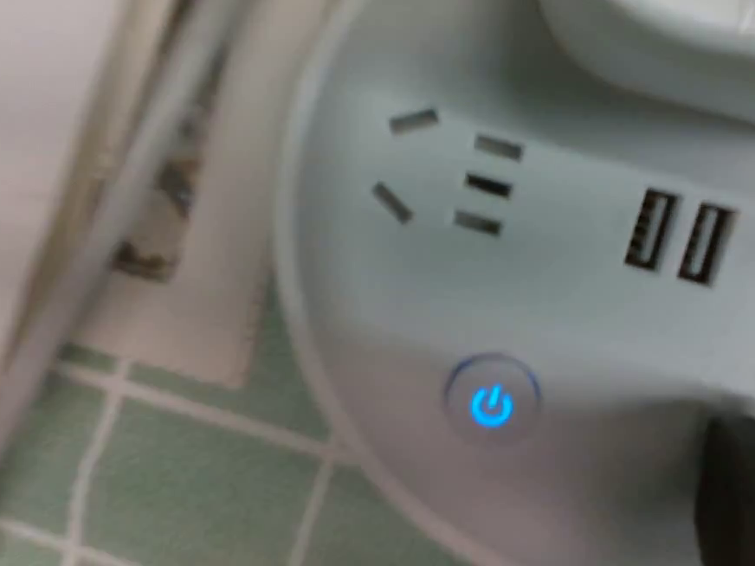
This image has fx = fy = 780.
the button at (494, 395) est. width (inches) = 0.6
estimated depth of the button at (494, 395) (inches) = 5.1
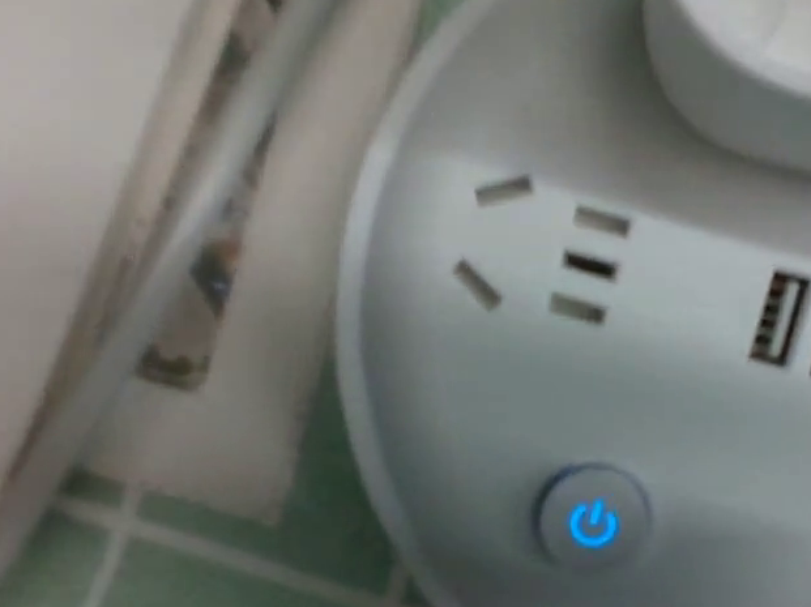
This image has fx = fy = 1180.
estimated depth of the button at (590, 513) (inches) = 6.5
